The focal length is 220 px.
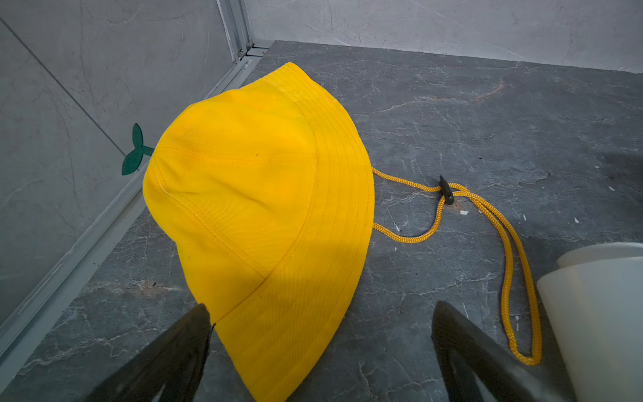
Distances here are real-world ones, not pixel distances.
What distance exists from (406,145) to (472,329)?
0.180 meters

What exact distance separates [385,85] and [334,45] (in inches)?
6.37

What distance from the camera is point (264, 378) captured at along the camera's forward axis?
11.8 cm

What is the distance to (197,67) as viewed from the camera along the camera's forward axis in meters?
0.334

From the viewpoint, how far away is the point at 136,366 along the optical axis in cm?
6.3

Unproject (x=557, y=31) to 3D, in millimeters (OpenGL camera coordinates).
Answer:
(337, 214, -319)

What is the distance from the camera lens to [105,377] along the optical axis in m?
0.129

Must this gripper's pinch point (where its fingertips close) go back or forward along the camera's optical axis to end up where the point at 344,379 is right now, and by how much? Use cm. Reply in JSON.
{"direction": "forward", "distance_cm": 3.1}

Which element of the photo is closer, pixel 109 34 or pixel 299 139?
pixel 299 139

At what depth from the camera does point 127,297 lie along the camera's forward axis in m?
0.153

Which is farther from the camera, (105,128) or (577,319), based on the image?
(105,128)

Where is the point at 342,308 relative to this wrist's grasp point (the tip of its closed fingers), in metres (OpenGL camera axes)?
(0.014, -0.017, -0.044)

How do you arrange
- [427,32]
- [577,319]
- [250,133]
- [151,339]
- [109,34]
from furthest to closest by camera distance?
1. [427,32]
2. [109,34]
3. [250,133]
4. [151,339]
5. [577,319]

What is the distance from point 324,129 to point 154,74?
0.756 feet

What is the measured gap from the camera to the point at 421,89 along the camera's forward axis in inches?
11.28

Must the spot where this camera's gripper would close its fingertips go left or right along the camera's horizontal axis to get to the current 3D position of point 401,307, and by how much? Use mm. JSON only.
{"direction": "right", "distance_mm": 52}

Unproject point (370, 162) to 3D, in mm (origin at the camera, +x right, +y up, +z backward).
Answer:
(44, 25, -200)

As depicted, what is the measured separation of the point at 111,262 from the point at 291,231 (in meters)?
0.138

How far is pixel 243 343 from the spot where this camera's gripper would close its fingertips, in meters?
0.059

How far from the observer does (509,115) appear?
0.254m

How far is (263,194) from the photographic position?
6.84 inches

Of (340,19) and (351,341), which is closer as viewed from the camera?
(351,341)

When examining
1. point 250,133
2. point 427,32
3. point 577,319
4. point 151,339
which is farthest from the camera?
point 427,32

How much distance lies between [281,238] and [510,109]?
0.967 feet

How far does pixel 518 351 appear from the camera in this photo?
0.131 m

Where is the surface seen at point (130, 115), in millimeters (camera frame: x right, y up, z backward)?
(-216, 82, -254)

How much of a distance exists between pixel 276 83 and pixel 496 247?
26.8 cm
